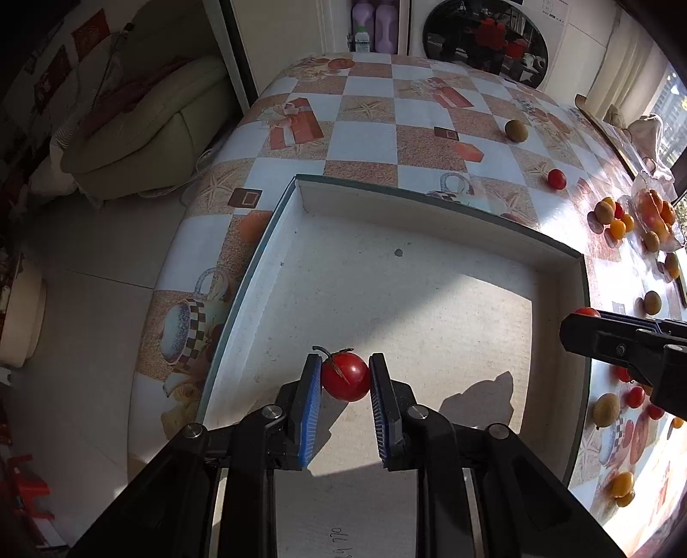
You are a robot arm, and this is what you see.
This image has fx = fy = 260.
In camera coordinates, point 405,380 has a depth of 0.142 meters.
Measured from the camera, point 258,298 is 0.158 meters away.
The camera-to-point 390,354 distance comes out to 0.149 meters.
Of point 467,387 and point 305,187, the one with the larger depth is point 305,187.
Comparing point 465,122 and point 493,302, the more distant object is point 465,122.
